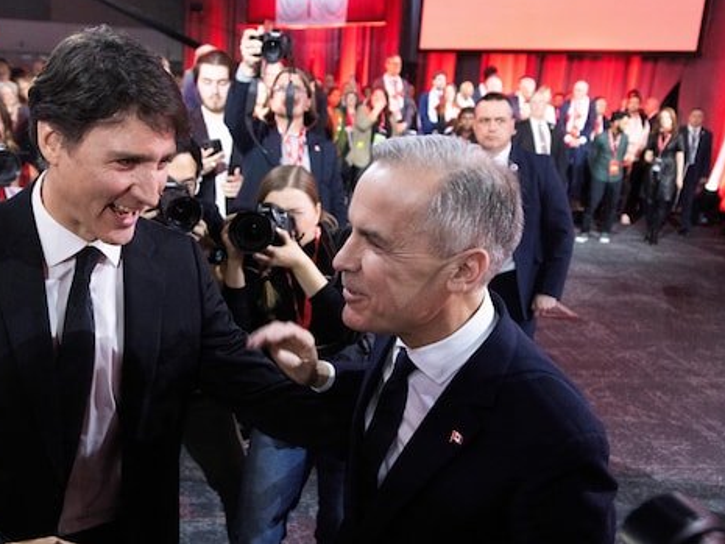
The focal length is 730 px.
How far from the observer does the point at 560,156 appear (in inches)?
353

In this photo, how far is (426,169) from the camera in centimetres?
109

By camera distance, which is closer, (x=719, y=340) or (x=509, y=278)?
(x=509, y=278)

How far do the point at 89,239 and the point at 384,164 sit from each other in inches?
21.9

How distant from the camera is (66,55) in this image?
1.15 meters

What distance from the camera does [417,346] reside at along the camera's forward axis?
1219 millimetres

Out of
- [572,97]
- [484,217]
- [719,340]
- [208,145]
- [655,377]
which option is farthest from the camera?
[572,97]

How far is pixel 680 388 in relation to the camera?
4602mm

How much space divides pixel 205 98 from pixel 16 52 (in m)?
16.2

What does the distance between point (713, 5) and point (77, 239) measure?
1201cm

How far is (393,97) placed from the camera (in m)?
9.65

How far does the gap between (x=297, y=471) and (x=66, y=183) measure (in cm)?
137

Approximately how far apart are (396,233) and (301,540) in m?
2.09

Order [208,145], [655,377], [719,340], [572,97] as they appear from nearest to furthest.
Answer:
1. [208,145]
2. [655,377]
3. [719,340]
4. [572,97]

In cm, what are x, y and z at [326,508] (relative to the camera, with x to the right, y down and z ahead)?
(-12, 77, 238)

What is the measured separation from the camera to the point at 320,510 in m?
2.41

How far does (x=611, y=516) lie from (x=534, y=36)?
11423mm

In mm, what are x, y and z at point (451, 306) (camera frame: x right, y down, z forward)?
(141, 55, 1184)

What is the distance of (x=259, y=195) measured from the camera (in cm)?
256

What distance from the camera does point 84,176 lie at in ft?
3.95

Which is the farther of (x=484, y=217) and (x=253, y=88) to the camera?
(x=253, y=88)

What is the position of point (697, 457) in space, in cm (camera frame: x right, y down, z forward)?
(164, 91, 373)

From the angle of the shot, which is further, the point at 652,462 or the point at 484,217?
the point at 652,462
